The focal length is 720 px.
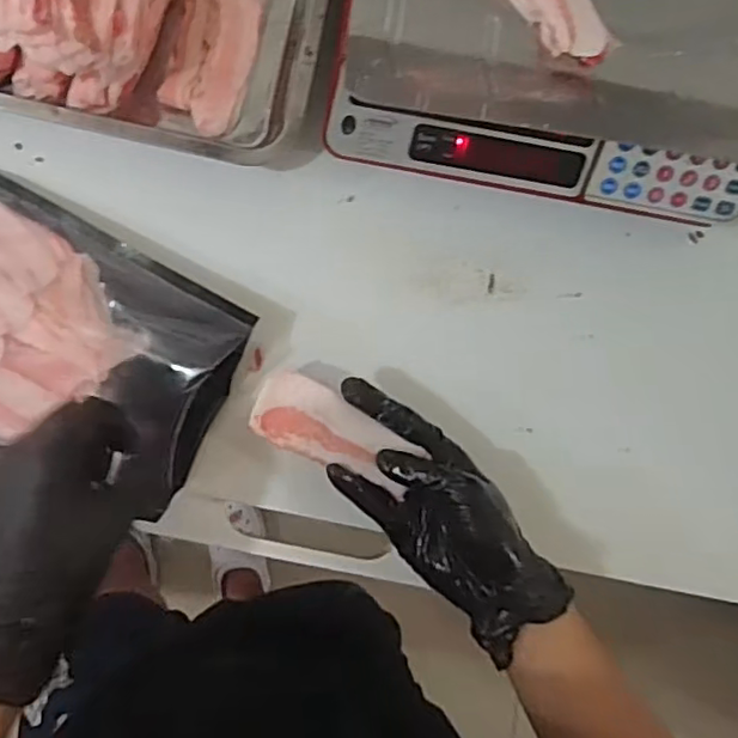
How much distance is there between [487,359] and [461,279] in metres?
0.067

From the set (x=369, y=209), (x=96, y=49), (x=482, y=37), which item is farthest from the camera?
(x=369, y=209)

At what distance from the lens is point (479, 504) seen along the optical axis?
1.633 feet

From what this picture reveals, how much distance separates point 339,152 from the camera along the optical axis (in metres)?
0.553

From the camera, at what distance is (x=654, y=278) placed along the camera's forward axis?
644mm

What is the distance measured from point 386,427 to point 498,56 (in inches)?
10.99

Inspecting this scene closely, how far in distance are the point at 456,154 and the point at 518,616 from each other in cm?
32.9

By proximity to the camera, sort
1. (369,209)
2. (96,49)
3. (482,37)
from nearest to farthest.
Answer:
(96,49), (482,37), (369,209)

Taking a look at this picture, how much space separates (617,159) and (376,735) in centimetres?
43.7

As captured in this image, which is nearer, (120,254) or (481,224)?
(120,254)

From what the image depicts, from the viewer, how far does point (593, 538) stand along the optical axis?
60.4 centimetres

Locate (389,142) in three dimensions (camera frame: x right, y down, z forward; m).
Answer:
(0.016, -0.178, 0.550)

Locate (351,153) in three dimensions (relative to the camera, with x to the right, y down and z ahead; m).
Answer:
(-0.015, -0.172, 0.555)

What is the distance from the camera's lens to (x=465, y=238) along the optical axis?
1.929ft

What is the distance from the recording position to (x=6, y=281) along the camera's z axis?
49.6 centimetres

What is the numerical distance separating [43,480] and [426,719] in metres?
0.274

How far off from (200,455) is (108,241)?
0.577 ft

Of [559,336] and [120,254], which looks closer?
[120,254]

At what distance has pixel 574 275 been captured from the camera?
617 mm

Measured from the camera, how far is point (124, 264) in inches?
20.09

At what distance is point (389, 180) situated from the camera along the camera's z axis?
57.4 cm

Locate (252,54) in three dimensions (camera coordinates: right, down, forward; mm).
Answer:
(-96, -263, 561)

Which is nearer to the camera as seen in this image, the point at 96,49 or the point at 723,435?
the point at 96,49
